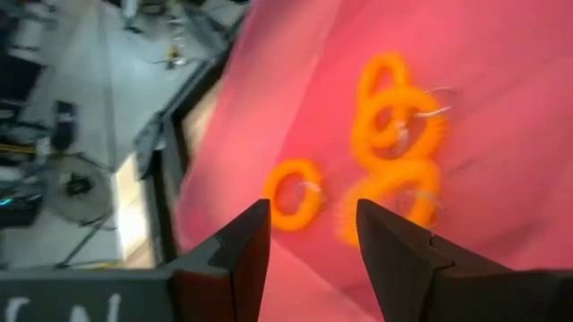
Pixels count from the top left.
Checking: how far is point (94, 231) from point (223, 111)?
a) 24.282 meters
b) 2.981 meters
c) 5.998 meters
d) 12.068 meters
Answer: b
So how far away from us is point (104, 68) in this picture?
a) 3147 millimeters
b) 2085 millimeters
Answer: a
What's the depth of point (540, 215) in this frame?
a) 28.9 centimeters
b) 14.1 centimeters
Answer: b
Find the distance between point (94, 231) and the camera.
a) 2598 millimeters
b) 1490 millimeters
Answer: a
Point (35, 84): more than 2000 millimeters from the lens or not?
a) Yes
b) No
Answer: a
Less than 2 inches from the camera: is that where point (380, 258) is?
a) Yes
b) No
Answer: b
